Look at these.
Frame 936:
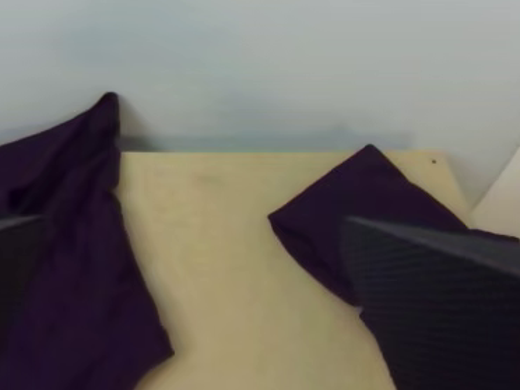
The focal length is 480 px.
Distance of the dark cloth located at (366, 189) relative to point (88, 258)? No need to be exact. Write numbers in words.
Twenty-eight centimetres.
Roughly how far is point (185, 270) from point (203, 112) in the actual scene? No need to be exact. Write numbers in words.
Twenty-one centimetres.
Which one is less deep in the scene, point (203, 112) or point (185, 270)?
Point (185, 270).
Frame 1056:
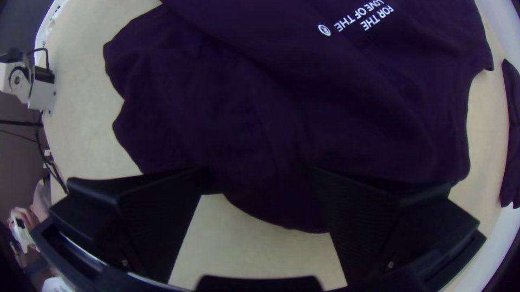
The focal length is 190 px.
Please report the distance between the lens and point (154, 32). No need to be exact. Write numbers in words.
Twelve centimetres.
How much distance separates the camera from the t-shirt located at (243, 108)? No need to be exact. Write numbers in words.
Eleven centimetres.
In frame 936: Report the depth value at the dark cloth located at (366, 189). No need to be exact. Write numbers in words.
Forty-nine centimetres.
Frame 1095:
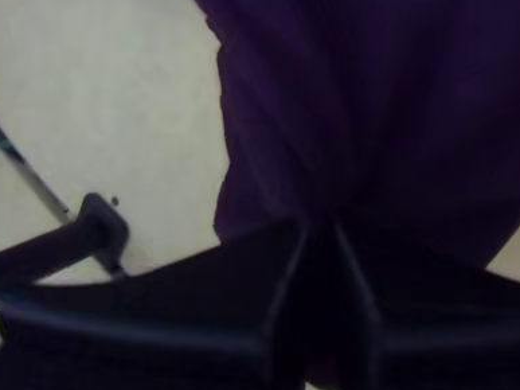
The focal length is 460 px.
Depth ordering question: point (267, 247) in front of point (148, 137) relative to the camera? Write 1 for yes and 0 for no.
1
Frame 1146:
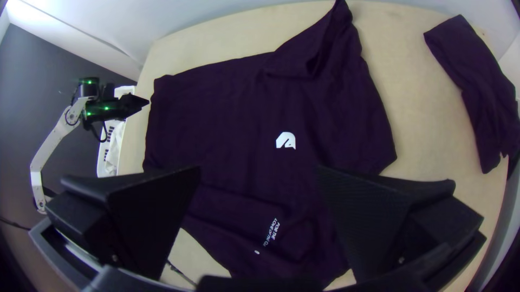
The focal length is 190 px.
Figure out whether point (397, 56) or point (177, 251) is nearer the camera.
Point (397, 56).
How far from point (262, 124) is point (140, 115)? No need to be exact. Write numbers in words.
Fifty-one centimetres.
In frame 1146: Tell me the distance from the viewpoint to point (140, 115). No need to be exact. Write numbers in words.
Fifty-eight centimetres.
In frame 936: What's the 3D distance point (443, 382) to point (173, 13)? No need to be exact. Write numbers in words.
Forty-five centimetres.
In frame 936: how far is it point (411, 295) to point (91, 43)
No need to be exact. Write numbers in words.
Forty-six centimetres.
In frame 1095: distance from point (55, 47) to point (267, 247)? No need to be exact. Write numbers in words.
Thirty-two centimetres.
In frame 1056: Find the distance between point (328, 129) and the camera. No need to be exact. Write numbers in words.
Ten centimetres.
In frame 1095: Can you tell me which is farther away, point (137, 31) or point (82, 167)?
Point (82, 167).
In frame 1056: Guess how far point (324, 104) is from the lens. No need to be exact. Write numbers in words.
Eleven centimetres.
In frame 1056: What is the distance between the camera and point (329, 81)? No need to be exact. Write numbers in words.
Ten centimetres.
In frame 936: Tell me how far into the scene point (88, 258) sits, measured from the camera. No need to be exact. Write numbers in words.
Forty-two centimetres.
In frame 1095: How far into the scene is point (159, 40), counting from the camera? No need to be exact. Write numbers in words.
Twenty-eight centimetres.
